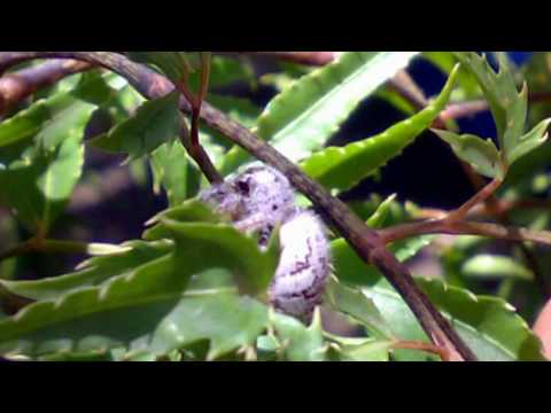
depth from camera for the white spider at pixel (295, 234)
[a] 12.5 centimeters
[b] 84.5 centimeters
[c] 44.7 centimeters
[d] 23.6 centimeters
a
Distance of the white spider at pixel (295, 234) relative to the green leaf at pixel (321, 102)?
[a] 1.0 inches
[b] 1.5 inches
b
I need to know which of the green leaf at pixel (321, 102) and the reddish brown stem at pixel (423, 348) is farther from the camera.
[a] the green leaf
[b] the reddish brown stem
a
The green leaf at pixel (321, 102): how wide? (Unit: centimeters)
0.6 centimeters
